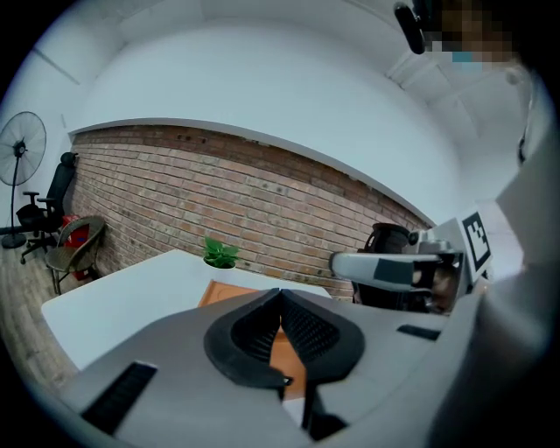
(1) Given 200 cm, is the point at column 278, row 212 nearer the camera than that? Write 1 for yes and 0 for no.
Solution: 1
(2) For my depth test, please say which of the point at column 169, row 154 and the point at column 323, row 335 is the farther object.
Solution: The point at column 169, row 154.
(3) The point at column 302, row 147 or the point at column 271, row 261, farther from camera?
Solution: The point at column 271, row 261.
